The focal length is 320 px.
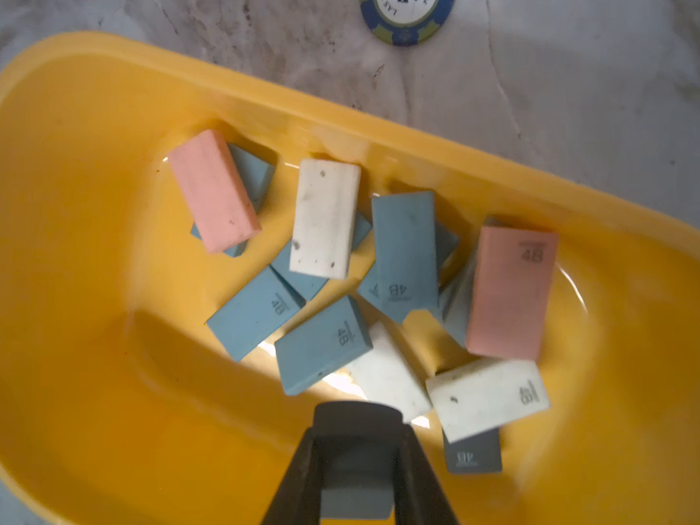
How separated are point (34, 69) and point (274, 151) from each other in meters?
0.08

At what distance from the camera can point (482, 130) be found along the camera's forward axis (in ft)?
0.45

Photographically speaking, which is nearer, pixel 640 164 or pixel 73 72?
pixel 73 72

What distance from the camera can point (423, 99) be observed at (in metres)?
0.14

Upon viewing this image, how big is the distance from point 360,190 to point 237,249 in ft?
0.20

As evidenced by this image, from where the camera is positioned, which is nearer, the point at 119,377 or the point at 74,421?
the point at 74,421

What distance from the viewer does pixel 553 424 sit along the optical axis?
0.14m

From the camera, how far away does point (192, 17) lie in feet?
0.50

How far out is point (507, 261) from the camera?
0.11 meters

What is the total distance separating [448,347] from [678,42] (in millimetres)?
142

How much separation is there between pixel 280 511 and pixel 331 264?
81mm

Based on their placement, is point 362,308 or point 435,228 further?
point 362,308

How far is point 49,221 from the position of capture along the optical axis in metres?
0.13

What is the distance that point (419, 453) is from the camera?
8.2 centimetres

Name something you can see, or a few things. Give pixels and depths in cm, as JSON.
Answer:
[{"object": "grey eraser", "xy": [356, 492], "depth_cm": 9.1}, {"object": "blue rectangular eraser", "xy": [323, 344], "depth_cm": 14.4}, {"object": "shallow yellow plastic tub", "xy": [54, 172], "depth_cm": 12.3}, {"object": "round blue-and-green poker chip", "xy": [408, 7], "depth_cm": 13.2}]

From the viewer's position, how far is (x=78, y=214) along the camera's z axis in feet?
0.45

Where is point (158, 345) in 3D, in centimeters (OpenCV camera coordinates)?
(-10.4, 4.2, 18.0)

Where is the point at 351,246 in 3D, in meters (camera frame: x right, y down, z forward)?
(0.001, -0.007, 0.143)
